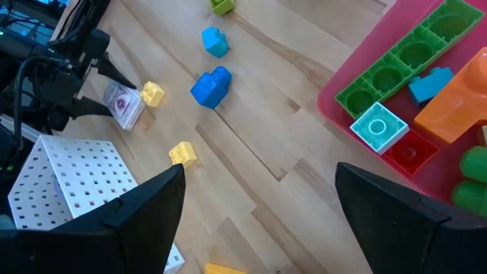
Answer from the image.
Operator: Scanning the photo bottom row first and moving up, which gets encountered earlier, the lighter blue block @ 379,128 or the green block @ 450,22?
Robot: the lighter blue block
Operator: From the camera's view, does putting your hand on the right side of the lighter blue block @ 379,128 and pushing move the lighter blue block @ 379,128 toward the orange block @ 455,109?
Robot: no
Operator: Which way should the lighter blue block @ 379,128 slide to reach the farther side edge of the photo, right or left?
Robot: left
Operator: If the robot shifts sideways to the camera's left, does it go toward or away from the pink tray @ 437,178?
Robot: away from
Operator: If I add a logo on one half, which half keeps it off the part of the pink tray @ 437,178, left or right?
Robot: left
